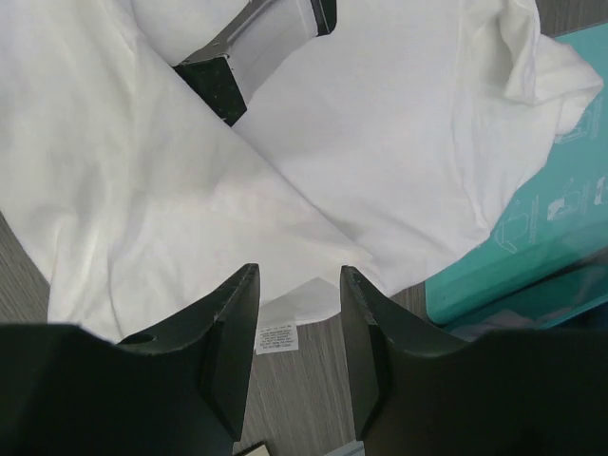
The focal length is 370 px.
Between saying the teal folding board at (552, 225) is on the photo's right and saying it is on the photo's left, which is accurate, the second or the first?

the first

If the centre marker had to be moved to sit on the cloth at (136, 199), should the marker go right or left?

left

